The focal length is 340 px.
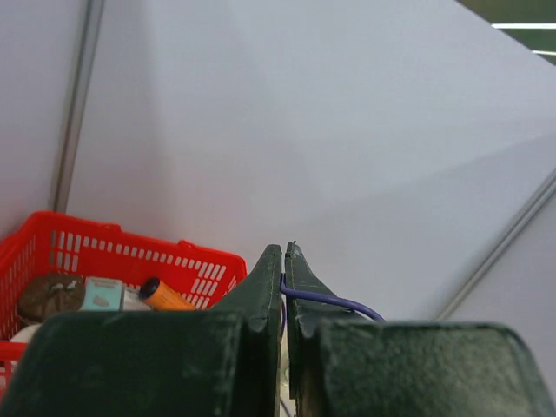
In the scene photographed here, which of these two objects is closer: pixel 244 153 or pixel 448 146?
pixel 244 153

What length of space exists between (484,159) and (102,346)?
1.05 m

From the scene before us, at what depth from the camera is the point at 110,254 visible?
734 mm

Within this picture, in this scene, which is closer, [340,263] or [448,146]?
[448,146]

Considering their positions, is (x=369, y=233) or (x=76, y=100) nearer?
(x=76, y=100)

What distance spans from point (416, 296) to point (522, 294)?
296mm

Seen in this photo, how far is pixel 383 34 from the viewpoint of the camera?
2.373 feet

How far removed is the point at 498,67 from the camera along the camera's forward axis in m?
0.79

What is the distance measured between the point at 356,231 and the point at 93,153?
697mm

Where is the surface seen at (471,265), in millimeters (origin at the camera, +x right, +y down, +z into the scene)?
(611, 182, 1089)

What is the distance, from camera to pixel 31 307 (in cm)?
62.4

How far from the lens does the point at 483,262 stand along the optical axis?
3.539 ft

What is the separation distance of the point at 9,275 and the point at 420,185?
0.93 meters

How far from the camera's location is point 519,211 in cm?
100.8

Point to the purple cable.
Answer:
(334, 301)

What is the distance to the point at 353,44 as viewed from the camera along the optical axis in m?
0.72

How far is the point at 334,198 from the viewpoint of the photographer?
0.91 m

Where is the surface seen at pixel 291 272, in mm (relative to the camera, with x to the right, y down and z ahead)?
(3, 20, 108)
